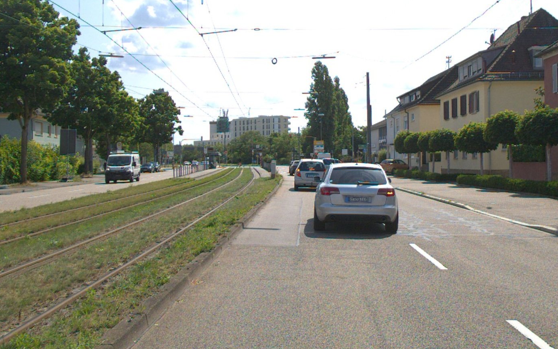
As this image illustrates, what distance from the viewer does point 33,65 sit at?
41034 millimetres

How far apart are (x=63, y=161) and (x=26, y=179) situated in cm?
1360

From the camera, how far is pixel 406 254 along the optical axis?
35.3 feet

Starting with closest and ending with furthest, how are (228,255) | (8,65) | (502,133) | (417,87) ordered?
1. (228,255)
2. (502,133)
3. (8,65)
4. (417,87)

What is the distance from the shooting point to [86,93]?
65.8 metres

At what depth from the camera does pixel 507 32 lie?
51.5 m

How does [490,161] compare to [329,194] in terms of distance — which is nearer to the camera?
[329,194]

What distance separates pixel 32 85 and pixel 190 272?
37.5m

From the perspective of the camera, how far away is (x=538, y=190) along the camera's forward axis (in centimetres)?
2644

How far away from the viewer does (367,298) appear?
724cm

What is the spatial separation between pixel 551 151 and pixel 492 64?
13540 mm

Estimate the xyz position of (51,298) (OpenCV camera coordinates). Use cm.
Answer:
(-252, 131, 748)

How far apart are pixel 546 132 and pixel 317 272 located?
21.2m

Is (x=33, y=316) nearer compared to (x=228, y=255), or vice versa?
(x=33, y=316)

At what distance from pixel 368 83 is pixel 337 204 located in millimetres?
60212

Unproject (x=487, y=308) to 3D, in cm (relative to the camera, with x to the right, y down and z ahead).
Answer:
(223, 136, 684)

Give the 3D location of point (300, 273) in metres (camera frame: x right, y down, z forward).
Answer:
(0.29, 1.29, 8.88)

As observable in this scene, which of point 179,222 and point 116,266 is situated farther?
point 179,222

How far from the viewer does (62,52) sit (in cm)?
4407

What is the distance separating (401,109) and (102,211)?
55231 millimetres

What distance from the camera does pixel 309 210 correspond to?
2000 centimetres

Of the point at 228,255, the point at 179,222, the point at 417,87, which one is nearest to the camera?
the point at 228,255

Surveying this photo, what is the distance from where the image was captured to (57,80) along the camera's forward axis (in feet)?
147
